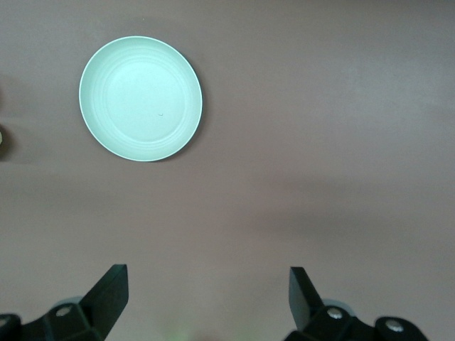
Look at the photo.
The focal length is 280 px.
### From the gripper's perspective, how far above or below its aim is the plate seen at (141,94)?
(a) up: 6.5 inches (b) down: 6.5 inches
(a)

### Relative to the hand, does the plate fall on the left or right?
(a) left (b) right
(a)

### Along the direction of approach, how far does the plate lie ahead of the tips?
(a) 8.6 inches (b) 15.2 inches (c) 4.9 inches (d) 26.8 inches
(b)

